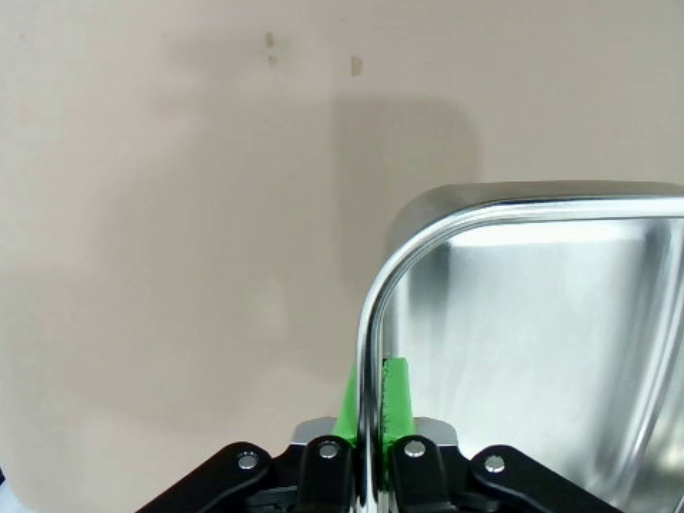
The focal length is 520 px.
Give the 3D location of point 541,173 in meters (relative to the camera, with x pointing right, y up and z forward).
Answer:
(0.139, 0.058, 0.340)

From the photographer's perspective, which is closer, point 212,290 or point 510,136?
point 510,136

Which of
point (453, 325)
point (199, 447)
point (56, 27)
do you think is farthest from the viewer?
point (199, 447)

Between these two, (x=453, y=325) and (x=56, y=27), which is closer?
(x=453, y=325)

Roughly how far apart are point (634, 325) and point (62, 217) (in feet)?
1.221

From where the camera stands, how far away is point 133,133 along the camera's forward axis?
0.331 metres

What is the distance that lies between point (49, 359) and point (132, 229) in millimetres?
145

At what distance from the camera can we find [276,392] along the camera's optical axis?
0.388m

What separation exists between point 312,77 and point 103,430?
1.098ft

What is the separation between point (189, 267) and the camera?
0.359 m

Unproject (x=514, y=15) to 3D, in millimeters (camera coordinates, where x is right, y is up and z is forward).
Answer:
(115, 162, 309)

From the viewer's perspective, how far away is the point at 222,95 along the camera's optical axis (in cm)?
32.5

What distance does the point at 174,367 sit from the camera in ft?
1.253

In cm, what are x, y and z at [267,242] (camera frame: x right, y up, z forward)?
(-5.1, 1.0, 35.4)

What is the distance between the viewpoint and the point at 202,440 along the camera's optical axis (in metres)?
0.402

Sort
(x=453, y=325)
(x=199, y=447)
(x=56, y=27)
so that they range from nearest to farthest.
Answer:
1. (x=453, y=325)
2. (x=56, y=27)
3. (x=199, y=447)

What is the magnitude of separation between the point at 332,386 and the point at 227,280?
112 millimetres

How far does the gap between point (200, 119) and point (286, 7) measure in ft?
0.304

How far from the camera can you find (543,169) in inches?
13.37

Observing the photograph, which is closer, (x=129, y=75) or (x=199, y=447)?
(x=129, y=75)

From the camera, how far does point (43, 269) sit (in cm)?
35.9

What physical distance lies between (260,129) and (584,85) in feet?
0.743

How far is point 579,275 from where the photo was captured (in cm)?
19.8
